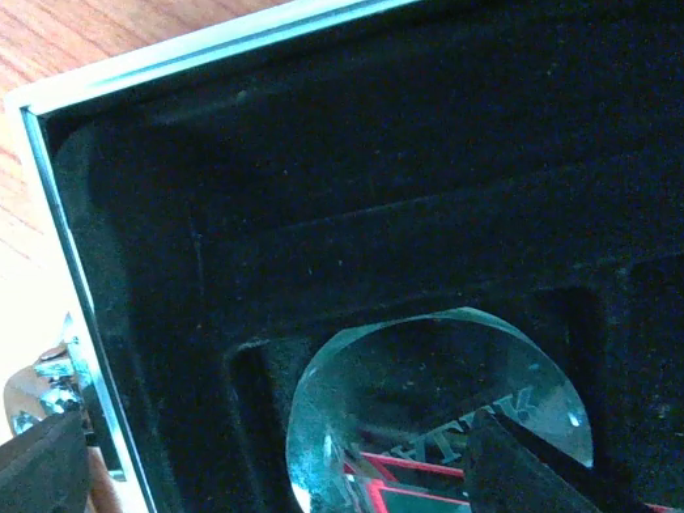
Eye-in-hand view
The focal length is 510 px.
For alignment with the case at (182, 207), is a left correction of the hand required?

yes

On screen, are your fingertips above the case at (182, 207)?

No.

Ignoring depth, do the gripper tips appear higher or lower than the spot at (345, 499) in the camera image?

Higher.

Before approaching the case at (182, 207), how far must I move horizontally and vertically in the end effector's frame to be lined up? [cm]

1.8 centimeters to the left, 4.0 centimeters up.

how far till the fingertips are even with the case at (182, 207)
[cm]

Roughly 1.5 centimeters.

